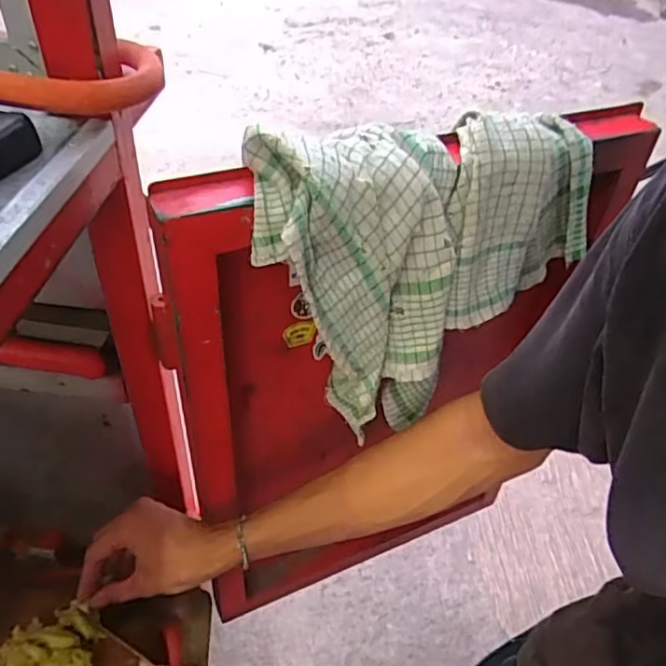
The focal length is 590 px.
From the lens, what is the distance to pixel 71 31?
1.398ft

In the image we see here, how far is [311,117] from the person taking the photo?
92.59 inches

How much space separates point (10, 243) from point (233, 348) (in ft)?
0.788

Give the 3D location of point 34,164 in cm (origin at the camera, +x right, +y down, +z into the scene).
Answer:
(-16.0, -9.1, 32.0)

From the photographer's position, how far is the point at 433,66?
2.636 meters

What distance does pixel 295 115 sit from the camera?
2375mm

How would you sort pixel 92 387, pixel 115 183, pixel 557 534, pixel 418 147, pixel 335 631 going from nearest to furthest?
pixel 115 183
pixel 418 147
pixel 92 387
pixel 335 631
pixel 557 534

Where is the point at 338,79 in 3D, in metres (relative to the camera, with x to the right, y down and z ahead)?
(0.022, -1.069, 2.512)

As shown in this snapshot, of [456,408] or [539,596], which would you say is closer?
[456,408]

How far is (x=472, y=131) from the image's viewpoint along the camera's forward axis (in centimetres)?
44.2

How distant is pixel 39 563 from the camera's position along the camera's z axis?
79.6 cm

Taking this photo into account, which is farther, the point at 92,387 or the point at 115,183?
the point at 92,387

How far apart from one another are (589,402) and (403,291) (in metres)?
0.167

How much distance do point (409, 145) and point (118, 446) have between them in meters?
0.463

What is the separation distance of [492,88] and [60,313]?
246.6cm

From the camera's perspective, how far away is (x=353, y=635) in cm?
103.5

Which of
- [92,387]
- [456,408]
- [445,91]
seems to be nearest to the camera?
[456,408]

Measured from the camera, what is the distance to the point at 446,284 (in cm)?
45.3

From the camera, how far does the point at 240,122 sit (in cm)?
242.2

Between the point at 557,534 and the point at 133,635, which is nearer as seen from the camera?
the point at 133,635

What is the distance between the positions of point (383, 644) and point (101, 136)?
96.4 cm

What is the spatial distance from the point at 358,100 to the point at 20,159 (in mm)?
2294

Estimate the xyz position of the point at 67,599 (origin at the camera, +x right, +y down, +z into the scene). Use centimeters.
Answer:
(-25.6, 25.7, 57.4)
